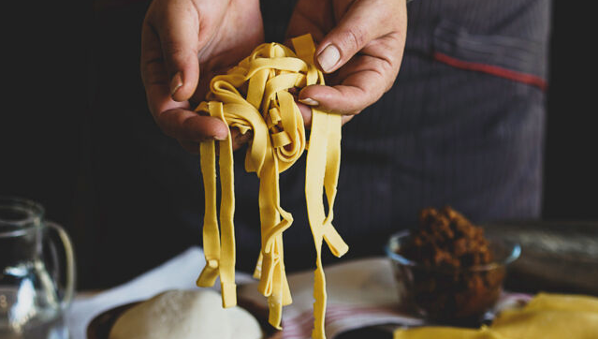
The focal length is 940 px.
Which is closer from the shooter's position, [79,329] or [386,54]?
[386,54]

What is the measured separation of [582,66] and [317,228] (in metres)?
1.81

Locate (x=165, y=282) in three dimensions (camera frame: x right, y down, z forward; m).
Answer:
(-0.22, 0.19, 1.54)

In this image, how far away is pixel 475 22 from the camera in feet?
5.51

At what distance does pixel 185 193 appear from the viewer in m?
1.68

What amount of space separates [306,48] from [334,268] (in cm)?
58

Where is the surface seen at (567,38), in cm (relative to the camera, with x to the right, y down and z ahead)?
(74, -36, 260)

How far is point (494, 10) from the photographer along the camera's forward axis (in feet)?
5.58

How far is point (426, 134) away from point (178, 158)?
452 millimetres

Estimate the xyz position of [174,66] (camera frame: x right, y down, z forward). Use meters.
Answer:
(-0.13, -0.11, 1.02)

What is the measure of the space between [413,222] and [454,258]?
415 mm

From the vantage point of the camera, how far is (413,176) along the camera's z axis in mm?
1743

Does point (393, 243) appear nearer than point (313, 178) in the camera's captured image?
No

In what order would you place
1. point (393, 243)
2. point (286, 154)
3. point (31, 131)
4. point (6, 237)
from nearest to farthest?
1. point (286, 154)
2. point (6, 237)
3. point (393, 243)
4. point (31, 131)

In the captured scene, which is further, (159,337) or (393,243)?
(393,243)

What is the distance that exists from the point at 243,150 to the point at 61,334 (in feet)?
1.60

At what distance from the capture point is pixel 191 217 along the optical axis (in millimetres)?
1715

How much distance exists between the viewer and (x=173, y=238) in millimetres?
1761

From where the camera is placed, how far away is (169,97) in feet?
3.50

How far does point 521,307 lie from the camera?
138 cm

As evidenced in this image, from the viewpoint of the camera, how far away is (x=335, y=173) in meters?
1.03

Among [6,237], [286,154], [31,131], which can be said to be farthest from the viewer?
[31,131]

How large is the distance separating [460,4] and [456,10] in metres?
0.01
